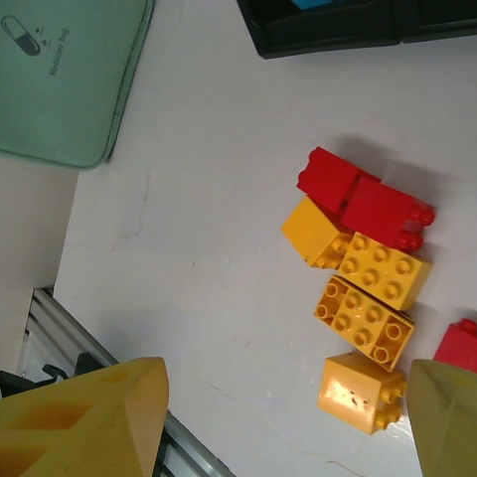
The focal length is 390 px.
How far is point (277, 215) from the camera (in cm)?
31.9
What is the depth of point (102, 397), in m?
0.071
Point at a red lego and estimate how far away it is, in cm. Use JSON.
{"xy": [466, 350], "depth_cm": 20.5}
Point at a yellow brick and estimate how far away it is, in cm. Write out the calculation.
Position in the image: (385, 272)
Edge pixels: (344, 256), (420, 289)
Span in the image = √((420 − 344)² + (289 − 256)²) = 83 px
Real span ≈ 5.0 cm
Depth = focal length × real span / span in the image = 390 × 5.0 / 83 = 23.5 cm
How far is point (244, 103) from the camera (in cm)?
36.0
